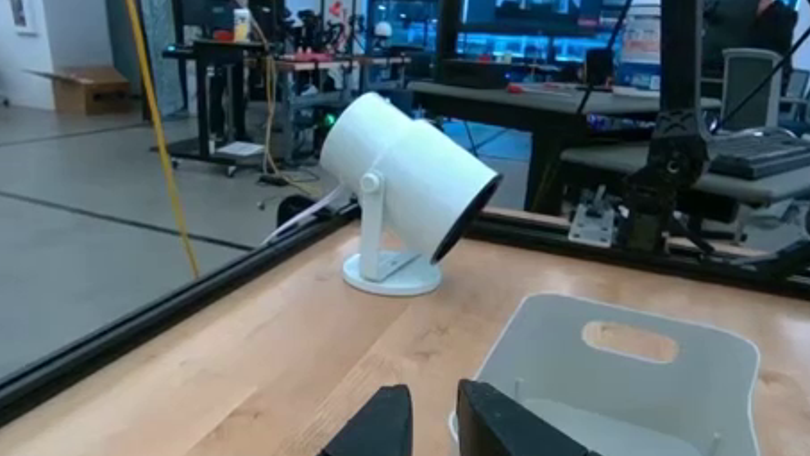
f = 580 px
### Check whether the white lamp at (399, 183) sits less than 30 inches away from the jaw tips.
yes

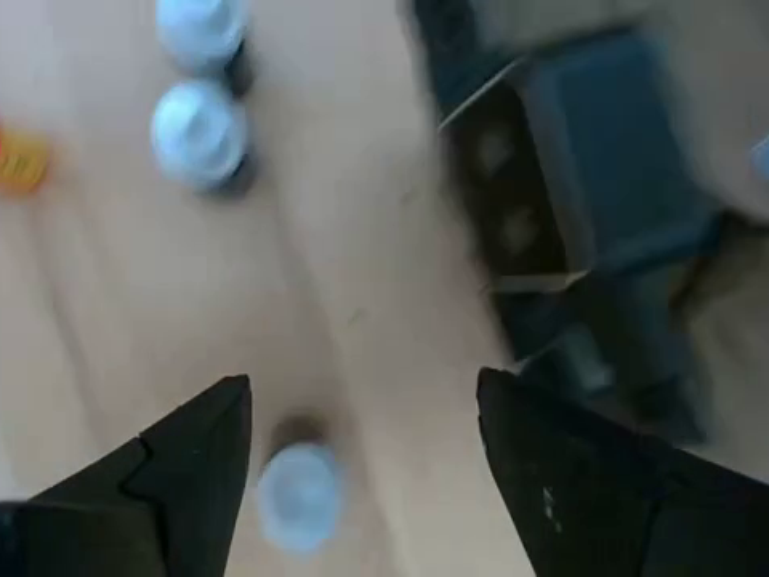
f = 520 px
### Check whether the orange label at (16, 161) sits less than 6 inches away from the jaw tips.
yes

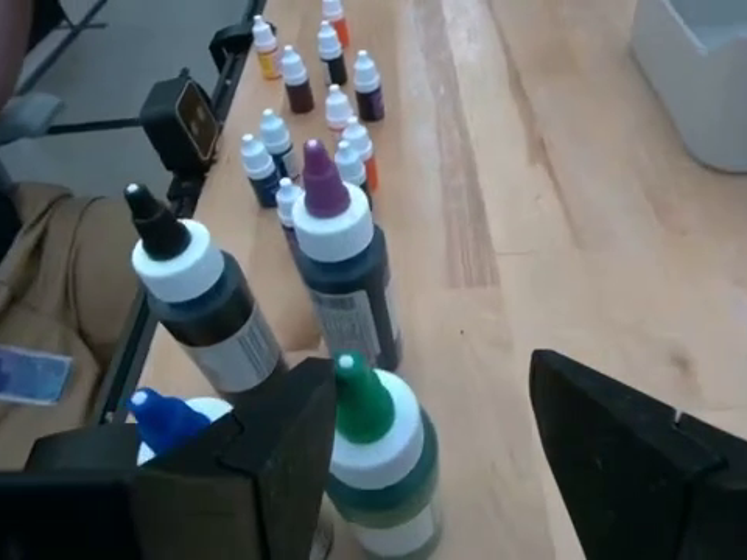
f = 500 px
### Check whether the black-tipped bottle at (206, 304) sits less than 7.3 inches away from the jaw tips.
yes

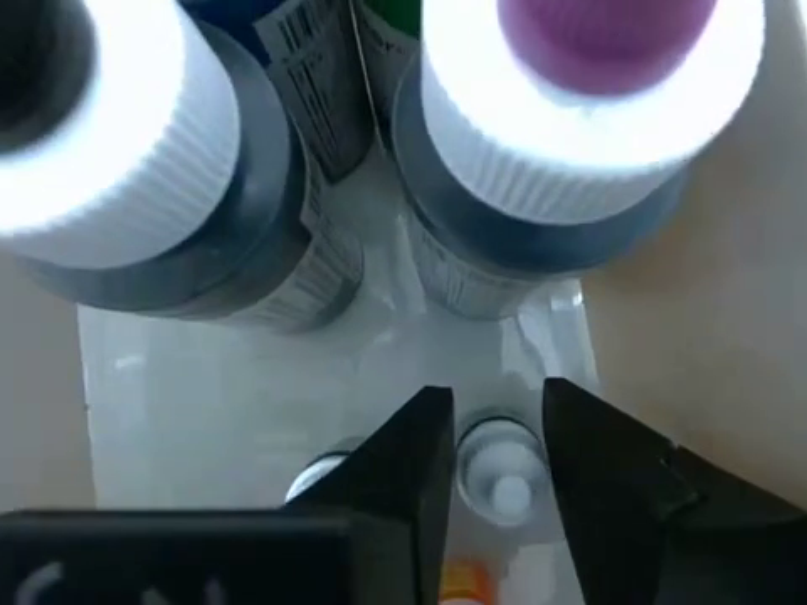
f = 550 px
### Check whether the upright small bottle at (498, 471) sits less than 1 inch away from the jaw tips.
yes

